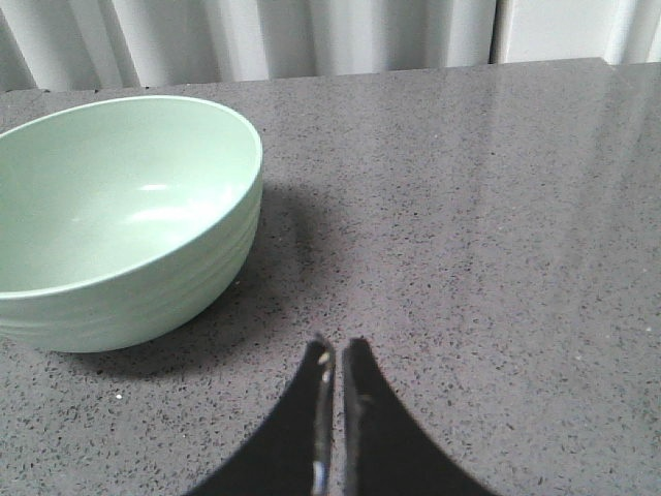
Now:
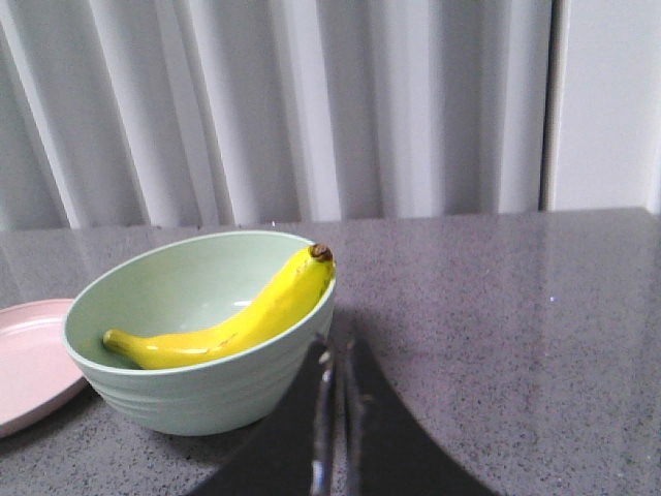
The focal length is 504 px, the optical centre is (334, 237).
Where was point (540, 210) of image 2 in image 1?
[492, 62]
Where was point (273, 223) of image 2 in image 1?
[187, 84]
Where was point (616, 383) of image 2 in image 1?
[573, 257]
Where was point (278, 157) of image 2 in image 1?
out of view
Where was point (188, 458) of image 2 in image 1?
[99, 372]
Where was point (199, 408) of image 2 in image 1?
[98, 325]
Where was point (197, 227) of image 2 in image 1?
[94, 91]
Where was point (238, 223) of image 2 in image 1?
[144, 85]
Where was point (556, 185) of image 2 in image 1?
[511, 32]
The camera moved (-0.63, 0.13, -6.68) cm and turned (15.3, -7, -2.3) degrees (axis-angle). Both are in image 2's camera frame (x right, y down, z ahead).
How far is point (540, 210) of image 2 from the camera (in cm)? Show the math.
In image 1: (492, 62)
Lens distortion: small
With the camera's turn undone = (492, 62) rotated by (-15.3, 7, 2.3) degrees = (557, 206)
Disparity in x = 557 - 540 = 17 px
Pixels from centre = 557 - 334 = 223 px
Depth = (focal length × move right - pixels from centre × move ahead) / disparity = (504 × (-0.63) - 223 × (-6.68)) / 17 = (-317.52 - (-1489.64)) / 17 = 1172.12 / 17 = 68.9 cm
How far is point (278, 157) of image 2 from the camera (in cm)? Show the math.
In image 1: out of view, so can't triangulate
Estimated depth ≈ 72.7 cm
